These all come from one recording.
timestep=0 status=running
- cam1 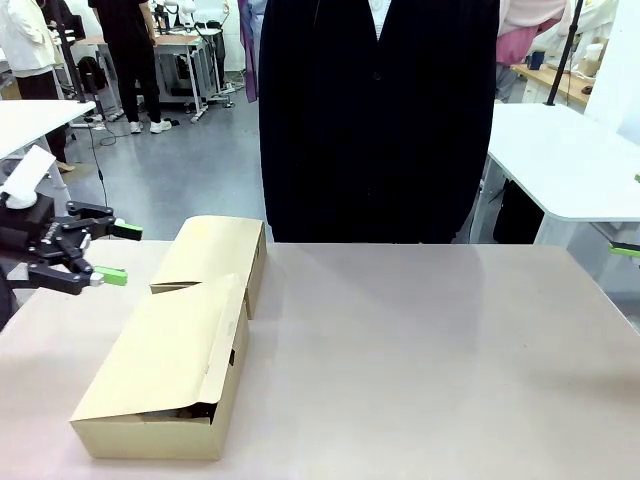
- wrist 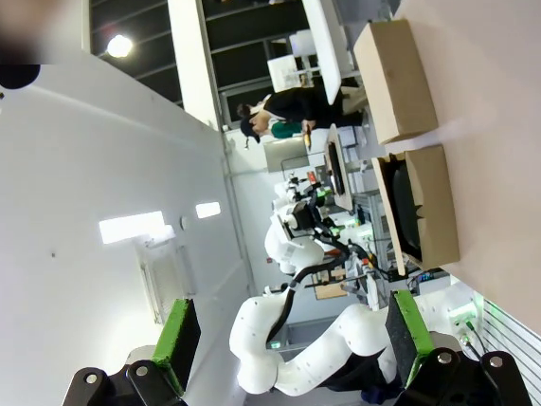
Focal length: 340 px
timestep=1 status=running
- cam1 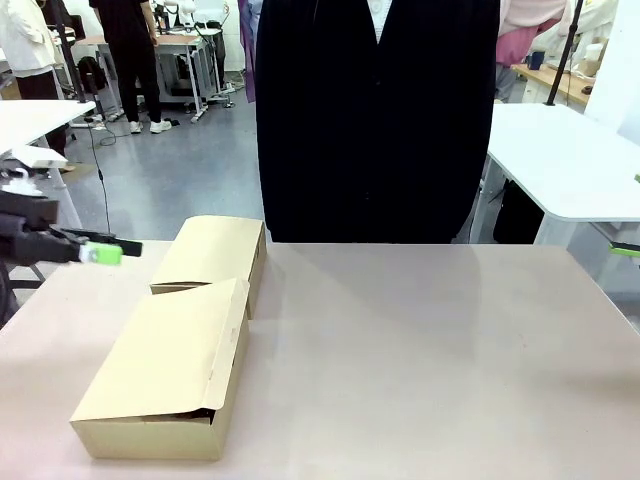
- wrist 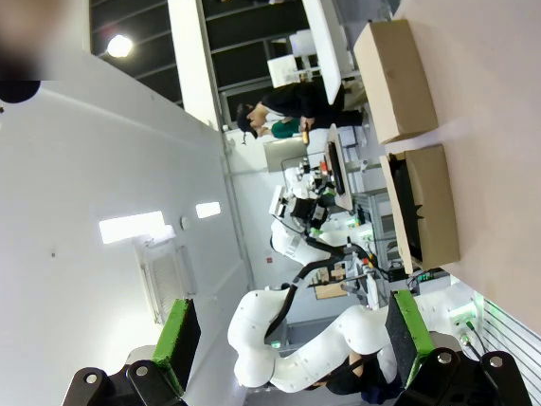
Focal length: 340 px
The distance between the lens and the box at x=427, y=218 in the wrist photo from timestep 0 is 63 centimetres.
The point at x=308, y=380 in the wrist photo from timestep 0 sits 88 centimetres from the camera.
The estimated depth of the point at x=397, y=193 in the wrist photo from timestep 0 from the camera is 73 centimetres.
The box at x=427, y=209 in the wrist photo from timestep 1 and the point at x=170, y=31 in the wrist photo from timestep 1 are 609 centimetres apart.
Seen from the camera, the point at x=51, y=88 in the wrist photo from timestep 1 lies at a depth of 192 centimetres.
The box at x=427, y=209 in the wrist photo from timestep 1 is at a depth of 63 centimetres.
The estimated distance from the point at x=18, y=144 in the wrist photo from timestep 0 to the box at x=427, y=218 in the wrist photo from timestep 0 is 202 centimetres.
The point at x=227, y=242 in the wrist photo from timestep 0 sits 538 centimetres from the camera.
